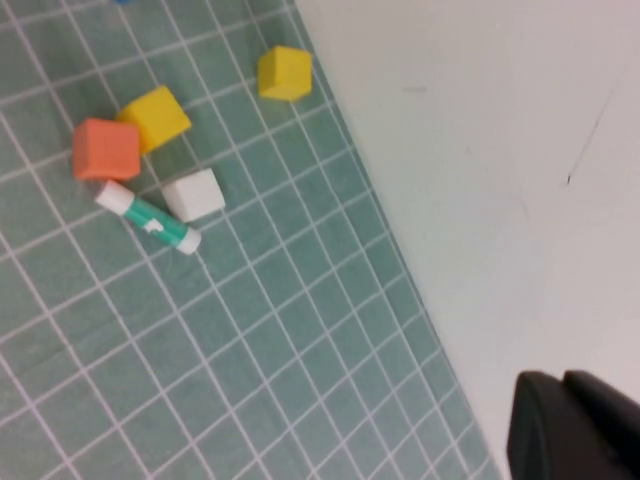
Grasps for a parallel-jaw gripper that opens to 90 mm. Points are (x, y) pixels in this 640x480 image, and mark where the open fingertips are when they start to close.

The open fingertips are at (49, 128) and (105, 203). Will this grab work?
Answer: No

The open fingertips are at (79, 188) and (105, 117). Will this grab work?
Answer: Yes

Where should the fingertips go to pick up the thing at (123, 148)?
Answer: [[71, 109], [135, 193]]

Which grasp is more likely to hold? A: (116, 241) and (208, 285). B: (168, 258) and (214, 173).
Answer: B

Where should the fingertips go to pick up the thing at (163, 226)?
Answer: [[146, 245], [199, 161]]

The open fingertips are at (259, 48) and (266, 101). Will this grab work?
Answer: Yes

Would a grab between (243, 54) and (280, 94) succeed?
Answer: No

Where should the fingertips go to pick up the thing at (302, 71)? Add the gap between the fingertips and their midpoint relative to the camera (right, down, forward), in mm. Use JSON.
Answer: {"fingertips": [[277, 116], [280, 39]], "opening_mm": 75, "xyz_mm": [-32, -159, 563]}

